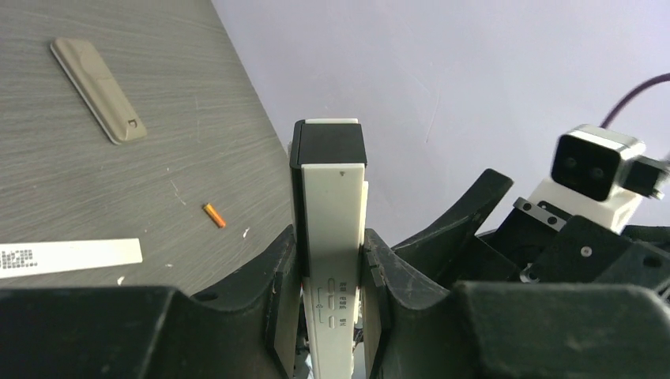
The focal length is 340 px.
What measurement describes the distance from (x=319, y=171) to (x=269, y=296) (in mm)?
39

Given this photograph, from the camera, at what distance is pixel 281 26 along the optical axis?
0.77 meters

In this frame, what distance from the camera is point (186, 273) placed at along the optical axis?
43.5 cm

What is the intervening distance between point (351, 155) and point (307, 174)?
15 millimetres

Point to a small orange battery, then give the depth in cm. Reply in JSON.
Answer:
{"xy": [213, 215], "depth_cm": 51.1}

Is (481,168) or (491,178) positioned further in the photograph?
(481,168)

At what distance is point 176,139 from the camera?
511mm

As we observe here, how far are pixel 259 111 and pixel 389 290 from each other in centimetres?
75.7

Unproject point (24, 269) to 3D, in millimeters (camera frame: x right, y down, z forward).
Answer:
(-264, 67, 287)

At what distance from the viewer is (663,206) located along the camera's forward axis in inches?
27.62

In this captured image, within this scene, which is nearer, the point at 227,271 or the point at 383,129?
the point at 227,271

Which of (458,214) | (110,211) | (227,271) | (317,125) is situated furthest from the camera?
(227,271)

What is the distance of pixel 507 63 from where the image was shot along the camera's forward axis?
694 millimetres

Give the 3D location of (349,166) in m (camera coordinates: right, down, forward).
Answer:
(0.004, -0.007, 0.100)

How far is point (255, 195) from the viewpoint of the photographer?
64.2 cm

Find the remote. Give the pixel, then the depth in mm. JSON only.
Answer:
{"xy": [330, 181], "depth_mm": 103}

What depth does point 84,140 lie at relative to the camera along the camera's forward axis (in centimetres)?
38.0

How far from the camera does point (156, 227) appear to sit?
420 mm

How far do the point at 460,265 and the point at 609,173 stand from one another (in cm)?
11.5

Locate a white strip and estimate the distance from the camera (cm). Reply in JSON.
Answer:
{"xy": [72, 256], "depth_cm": 32.3}
